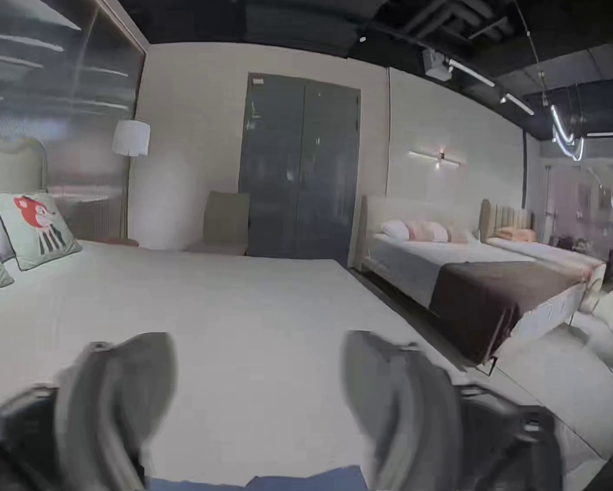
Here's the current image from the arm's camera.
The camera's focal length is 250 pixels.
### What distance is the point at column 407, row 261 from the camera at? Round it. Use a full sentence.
From the viewpoint of this photo, the point at column 407, row 261 is 87 inches away.

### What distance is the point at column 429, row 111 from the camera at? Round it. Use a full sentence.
From the viewpoint of this photo, the point at column 429, row 111 is 122 inches away.

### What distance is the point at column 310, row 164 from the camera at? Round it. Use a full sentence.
From the viewpoint of this photo, the point at column 310, row 164 is 114 inches away.

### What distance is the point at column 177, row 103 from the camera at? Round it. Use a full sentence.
From the viewpoint of this photo, the point at column 177, row 103 is 92 inches away.

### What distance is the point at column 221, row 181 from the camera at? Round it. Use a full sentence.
From the viewpoint of this photo, the point at column 221, row 181 is 106 inches away.

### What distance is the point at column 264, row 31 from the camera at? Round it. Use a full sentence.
From the viewpoint of this photo, the point at column 264, row 31 is 86 inches away.

